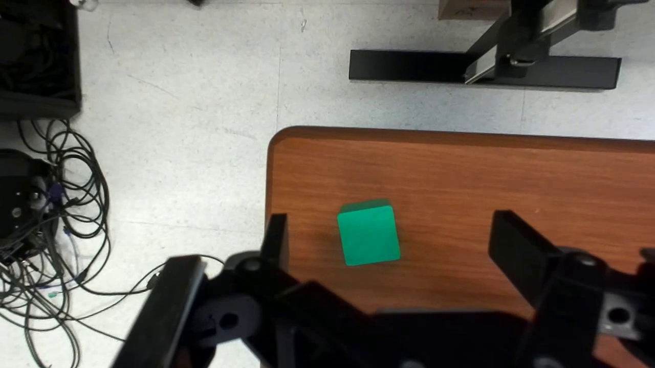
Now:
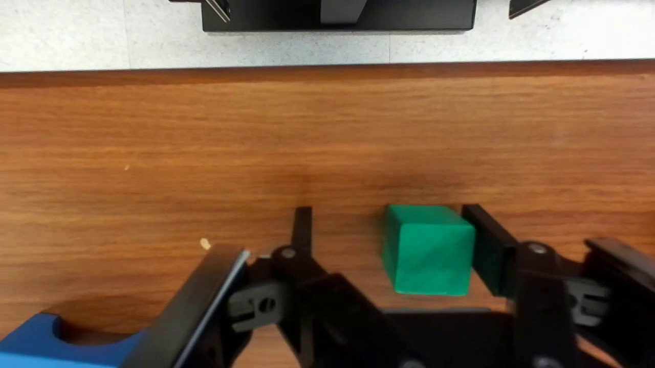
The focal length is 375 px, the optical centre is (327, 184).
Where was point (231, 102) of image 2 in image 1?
[634, 168]
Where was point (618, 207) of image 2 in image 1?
out of view
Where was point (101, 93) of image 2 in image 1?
[529, 153]
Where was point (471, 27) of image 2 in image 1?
[613, 87]
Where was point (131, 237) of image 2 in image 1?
hidden
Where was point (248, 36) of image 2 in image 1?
[386, 85]
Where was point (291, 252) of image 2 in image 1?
on the gripper
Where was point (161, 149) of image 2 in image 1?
[568, 199]
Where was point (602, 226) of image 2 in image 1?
out of view
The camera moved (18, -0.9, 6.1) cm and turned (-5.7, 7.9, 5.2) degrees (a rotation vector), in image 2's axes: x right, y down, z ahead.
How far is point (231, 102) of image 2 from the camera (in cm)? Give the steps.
Same point in image 1: (634, 168)
Lens distortion: small
With the camera's turn undone = (634, 168) rotated by (5.7, -7.9, -5.2) degrees = (555, 110)
Parallax in x = 555 - 231 = 324 px
Pixels from centre = 555 - 327 = 228 px
Depth = (focal length · move right - pixels from centre · move ahead) / parallax = (375 · 18 - 228 · 6.1) / 324 = (6750 - 1390.8) / 324 = 5359.2 / 324 = 16.5 cm
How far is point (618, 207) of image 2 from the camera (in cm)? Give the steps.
Same point in image 1: out of view, so can't triangulate
Estimated depth ≈ 17.9 cm
